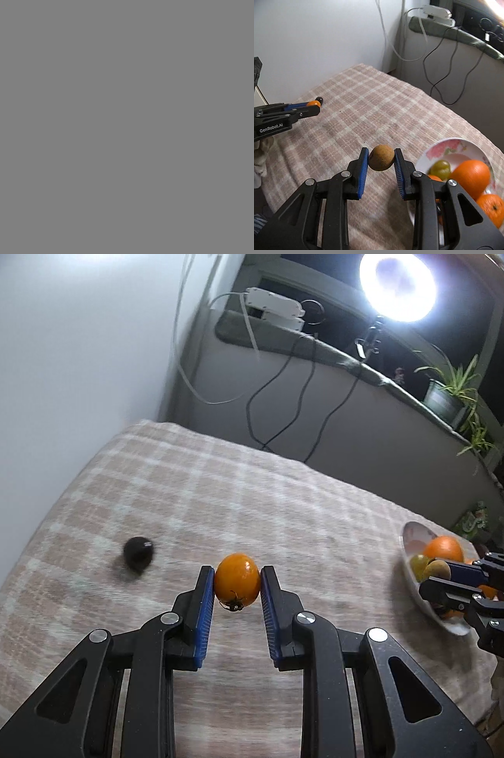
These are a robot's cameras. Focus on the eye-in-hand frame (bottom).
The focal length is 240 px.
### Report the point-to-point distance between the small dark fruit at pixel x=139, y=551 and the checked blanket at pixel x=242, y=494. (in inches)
The Euclidean distance from the small dark fruit at pixel x=139, y=551 to the checked blanket at pixel x=242, y=494 measures 5 in.

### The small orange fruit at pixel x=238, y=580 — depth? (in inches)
The scene depth at the small orange fruit at pixel x=238, y=580 is 4 in.

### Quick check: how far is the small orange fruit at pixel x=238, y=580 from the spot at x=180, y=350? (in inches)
Measured point to point, the small orange fruit at pixel x=238, y=580 and the spot at x=180, y=350 are 19 in apart.

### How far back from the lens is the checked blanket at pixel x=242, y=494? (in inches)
In camera coordinates, the checked blanket at pixel x=242, y=494 has a depth of 10 in.

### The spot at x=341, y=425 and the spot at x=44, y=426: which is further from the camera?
Seen from the camera, of the spot at x=341, y=425 and the spot at x=44, y=426 the further one is the spot at x=341, y=425.

